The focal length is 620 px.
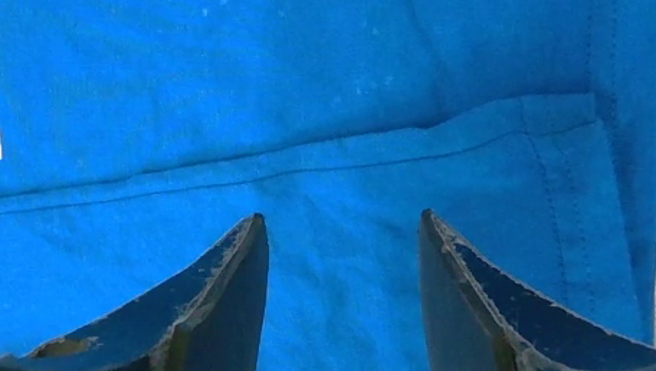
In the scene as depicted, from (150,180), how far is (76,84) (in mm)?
43

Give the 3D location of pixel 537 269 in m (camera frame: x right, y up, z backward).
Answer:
(0.061, -0.024, -0.180)

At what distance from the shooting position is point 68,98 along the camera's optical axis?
0.715 ft

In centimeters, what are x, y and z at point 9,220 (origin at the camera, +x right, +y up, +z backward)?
(-11.7, -1.3, -23.2)

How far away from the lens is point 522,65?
0.565 ft

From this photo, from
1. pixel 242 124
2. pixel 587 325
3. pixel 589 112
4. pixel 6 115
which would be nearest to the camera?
pixel 587 325

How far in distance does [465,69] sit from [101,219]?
5.26 inches

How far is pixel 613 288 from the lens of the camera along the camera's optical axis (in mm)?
169

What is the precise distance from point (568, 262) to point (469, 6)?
7.8 cm

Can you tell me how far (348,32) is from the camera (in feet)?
0.608

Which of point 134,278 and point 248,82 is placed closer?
point 248,82

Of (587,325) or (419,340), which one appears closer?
(587,325)

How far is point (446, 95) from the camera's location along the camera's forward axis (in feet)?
0.594

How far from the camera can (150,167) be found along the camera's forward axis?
8.40 inches

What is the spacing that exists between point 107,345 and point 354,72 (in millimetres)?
128

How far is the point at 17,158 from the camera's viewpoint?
0.749ft

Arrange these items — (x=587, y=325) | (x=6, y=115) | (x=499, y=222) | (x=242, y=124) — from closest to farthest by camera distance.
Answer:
(x=587, y=325), (x=499, y=222), (x=242, y=124), (x=6, y=115)

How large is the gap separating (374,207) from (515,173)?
43 millimetres

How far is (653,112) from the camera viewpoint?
0.162 m

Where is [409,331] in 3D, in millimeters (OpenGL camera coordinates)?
(25, -45, -194)

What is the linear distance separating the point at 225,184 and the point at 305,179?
27 mm

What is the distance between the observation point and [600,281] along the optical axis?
0.561 feet

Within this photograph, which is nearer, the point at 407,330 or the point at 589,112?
the point at 589,112
